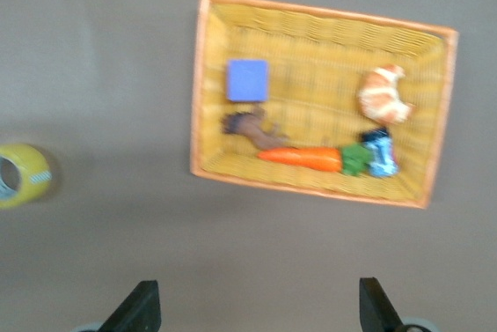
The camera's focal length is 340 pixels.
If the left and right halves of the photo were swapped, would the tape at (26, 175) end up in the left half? No
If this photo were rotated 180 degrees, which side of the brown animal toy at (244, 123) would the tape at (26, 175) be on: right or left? Right
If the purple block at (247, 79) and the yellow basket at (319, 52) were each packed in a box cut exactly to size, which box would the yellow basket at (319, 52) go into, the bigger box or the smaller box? The bigger box
